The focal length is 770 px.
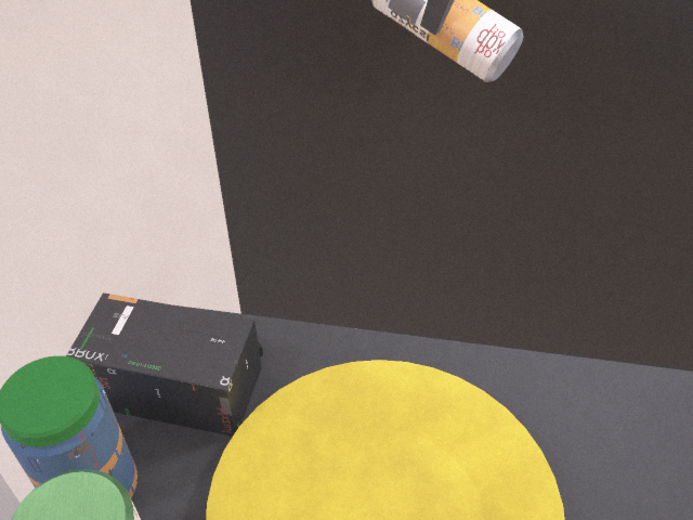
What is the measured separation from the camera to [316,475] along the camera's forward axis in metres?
0.584

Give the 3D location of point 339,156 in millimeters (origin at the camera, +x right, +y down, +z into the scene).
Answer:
(-9, -125, 922)

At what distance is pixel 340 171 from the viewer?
939 millimetres

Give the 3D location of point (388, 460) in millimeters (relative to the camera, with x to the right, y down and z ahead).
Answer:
(32, 155, 592)

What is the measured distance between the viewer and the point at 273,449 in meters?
0.591

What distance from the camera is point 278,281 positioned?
1106 millimetres

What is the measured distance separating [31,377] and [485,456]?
333mm

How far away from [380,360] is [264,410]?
4.11 inches

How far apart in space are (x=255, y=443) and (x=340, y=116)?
427mm

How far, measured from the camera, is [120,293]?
1.911 m

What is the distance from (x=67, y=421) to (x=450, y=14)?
0.447m

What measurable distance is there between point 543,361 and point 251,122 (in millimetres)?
449

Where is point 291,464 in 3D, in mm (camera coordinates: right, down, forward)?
(-42, 157, 588)

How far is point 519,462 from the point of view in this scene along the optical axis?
1.895 ft

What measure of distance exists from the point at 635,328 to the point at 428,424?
55.6cm

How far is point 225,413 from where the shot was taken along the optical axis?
1.927 feet

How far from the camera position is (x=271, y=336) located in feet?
2.236

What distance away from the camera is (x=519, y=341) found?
3.661 ft
